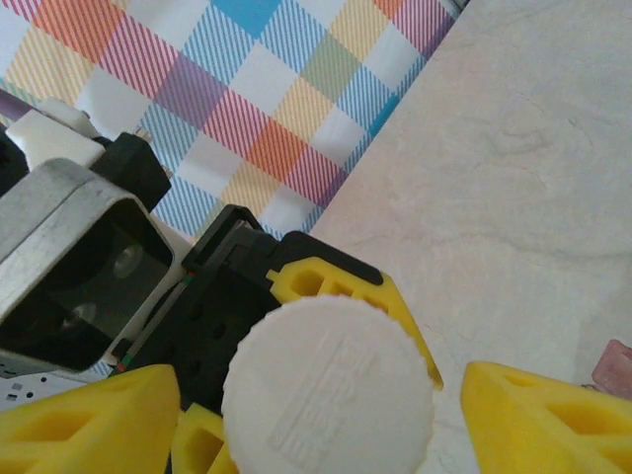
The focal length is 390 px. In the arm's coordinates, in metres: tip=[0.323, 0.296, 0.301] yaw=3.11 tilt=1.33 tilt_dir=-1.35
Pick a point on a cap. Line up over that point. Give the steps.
Cap: pixel (328, 387)
Spot straight below the gripper: (317, 384)
Offset right in the image ≈ 0.015 m
Offset up in the image ≈ -0.008 m
Image right, in the arm's axes = (cos(yaw), sin(yaw)) = (cos(3.11), sin(3.11)) = (-1.000, 0.032)
Image up, in the arm's axes = (-sin(yaw), cos(yaw)) = (-0.032, -1.000)
Move = offset right * image right + offset up * image up = 0.015 * (-1.000, 0.032) + (-0.008) * (-0.032, -1.000) = (-0.015, 0.008) m
Goal = tip + move = (0.323, 0.296) + (-0.015, 0.008) = (0.308, 0.304) m
Length of the move = sqrt((-0.015)^2 + 0.008^2) = 0.017 m
Lined up before moving (within 0.02 m)? 0.017 < 0.02, so yes
